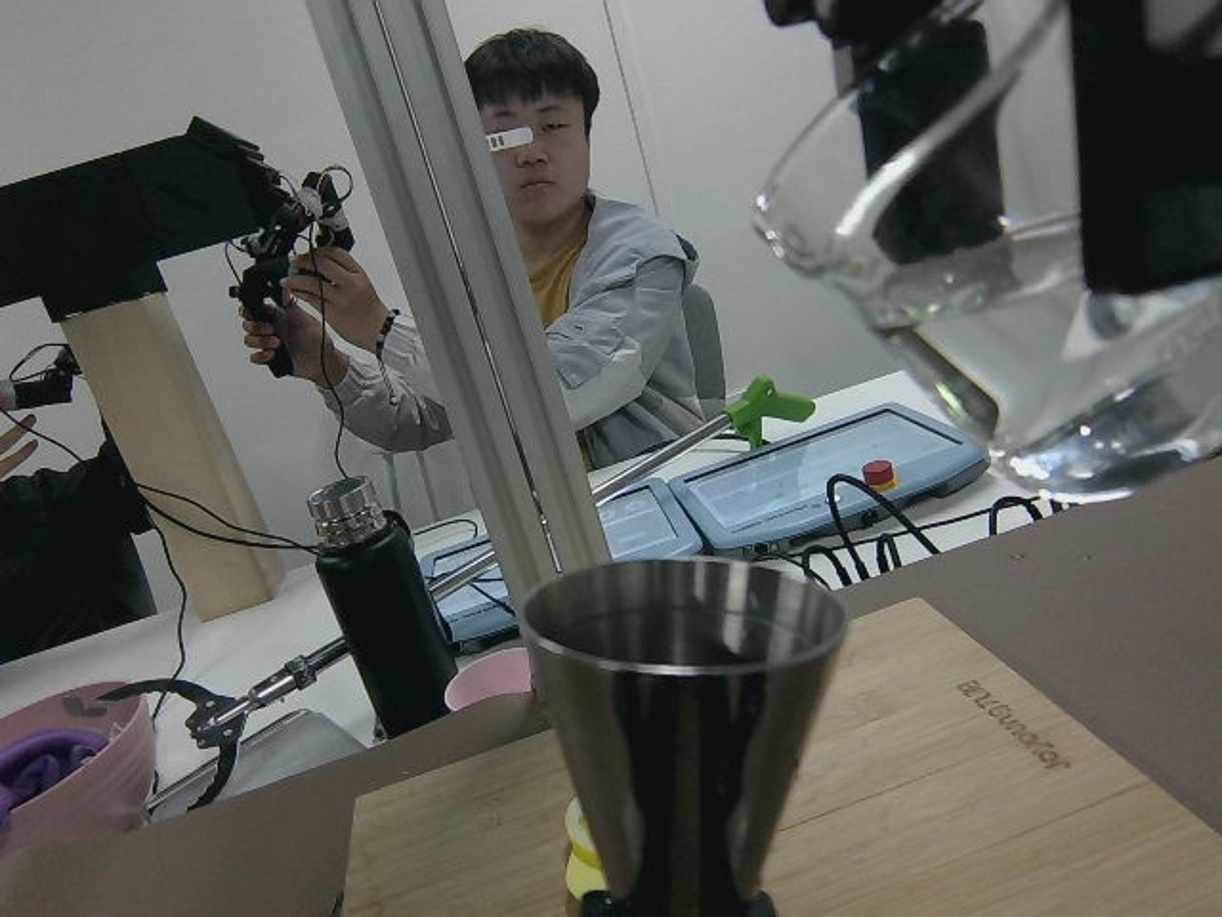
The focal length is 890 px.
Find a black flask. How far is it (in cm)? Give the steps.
Position in the image: (367, 564)
Opposite edges: (339, 620), (425, 584)
Apparent size = √((425 − 339)² + (620 − 584)²) = 93 px
True size ≈ 6.7 cm
Depth = focal length × true size ÷ apparent size = 890 × 6.7 ÷ 93 = 64.1 cm
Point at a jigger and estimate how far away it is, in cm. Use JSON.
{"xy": [680, 669], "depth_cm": 13.9}
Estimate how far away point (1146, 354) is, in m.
0.126
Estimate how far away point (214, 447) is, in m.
1.087
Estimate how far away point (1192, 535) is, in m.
0.514
